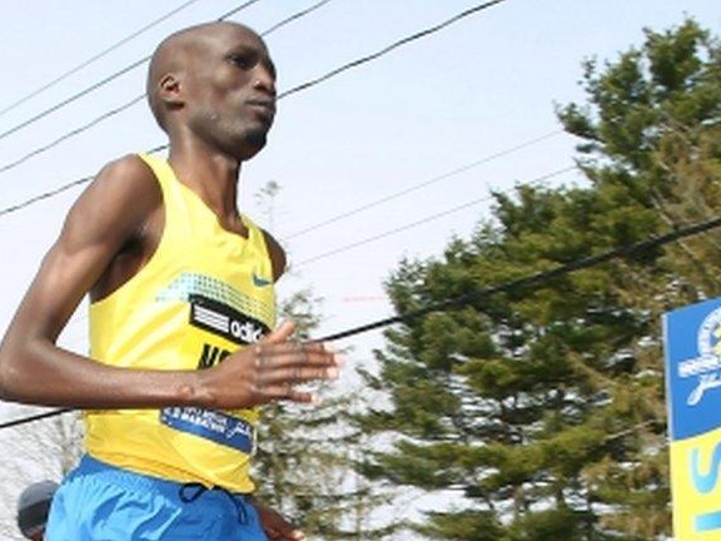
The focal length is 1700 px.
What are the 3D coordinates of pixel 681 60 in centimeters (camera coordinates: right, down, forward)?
(605, -395, 3184)

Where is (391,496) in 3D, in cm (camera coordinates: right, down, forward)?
(65, 482, 3615)

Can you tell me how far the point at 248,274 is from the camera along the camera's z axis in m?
3.41

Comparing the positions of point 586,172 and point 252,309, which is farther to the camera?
point 586,172

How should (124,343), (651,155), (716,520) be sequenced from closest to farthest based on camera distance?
(124,343) → (716,520) → (651,155)

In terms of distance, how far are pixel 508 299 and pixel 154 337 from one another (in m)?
32.2

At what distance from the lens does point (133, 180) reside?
3212 mm

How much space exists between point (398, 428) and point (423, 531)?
247 cm

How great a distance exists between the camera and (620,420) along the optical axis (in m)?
30.9

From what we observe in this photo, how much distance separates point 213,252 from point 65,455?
1360 inches

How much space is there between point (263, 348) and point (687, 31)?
2998 centimetres

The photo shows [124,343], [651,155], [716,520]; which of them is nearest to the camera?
[124,343]

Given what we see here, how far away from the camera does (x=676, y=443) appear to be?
1589 centimetres

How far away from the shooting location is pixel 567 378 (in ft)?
111

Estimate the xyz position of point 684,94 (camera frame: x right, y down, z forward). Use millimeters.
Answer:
(5849, -3180, 30550)

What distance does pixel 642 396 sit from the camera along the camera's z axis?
86.9 ft

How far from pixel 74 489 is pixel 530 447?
28.8 metres

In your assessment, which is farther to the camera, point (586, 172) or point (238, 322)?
point (586, 172)

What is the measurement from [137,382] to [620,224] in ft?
89.0

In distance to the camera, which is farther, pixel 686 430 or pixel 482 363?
pixel 482 363

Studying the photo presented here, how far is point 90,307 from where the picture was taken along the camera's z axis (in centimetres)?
329

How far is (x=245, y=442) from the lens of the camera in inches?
132

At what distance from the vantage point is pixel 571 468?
102 ft
